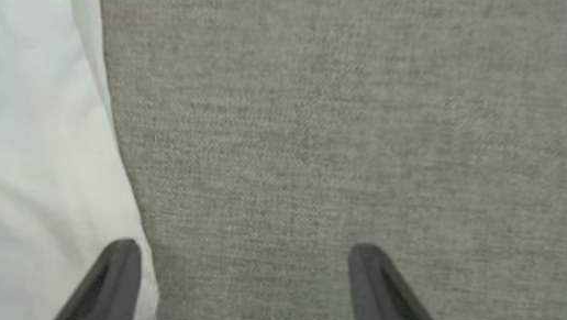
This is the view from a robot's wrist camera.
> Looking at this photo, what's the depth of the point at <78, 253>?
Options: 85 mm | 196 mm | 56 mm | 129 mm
129 mm
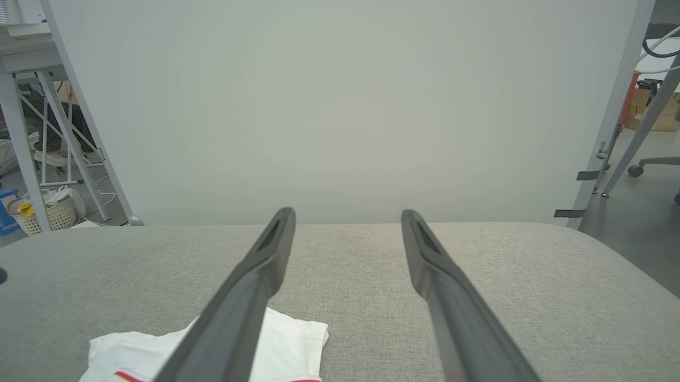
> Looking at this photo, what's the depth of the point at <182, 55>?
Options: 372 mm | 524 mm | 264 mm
524 mm
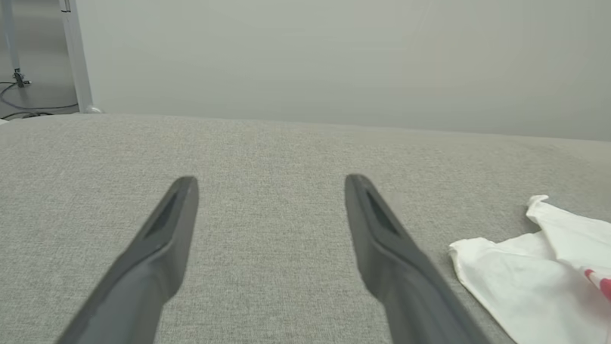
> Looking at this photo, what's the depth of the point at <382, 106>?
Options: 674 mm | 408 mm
674 mm
